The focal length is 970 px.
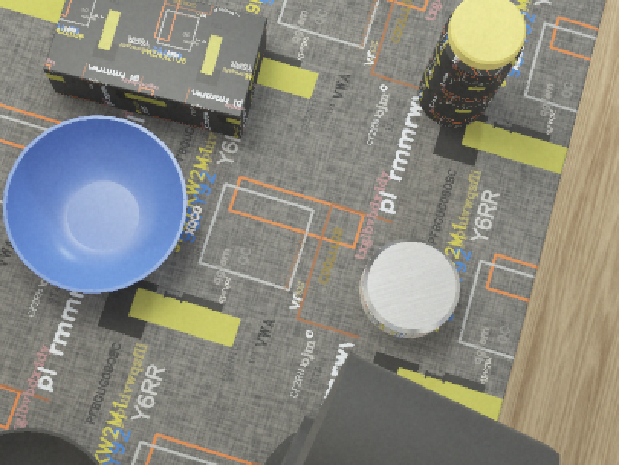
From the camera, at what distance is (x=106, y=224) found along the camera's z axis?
2.857 feet

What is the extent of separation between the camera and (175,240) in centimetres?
82.6

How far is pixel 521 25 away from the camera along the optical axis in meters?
0.780

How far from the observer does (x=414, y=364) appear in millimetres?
861

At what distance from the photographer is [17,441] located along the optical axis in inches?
31.52

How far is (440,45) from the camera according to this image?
2.637 ft

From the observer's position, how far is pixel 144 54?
0.853 metres

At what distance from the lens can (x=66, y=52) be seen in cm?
85.0

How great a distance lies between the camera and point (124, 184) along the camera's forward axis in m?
0.880
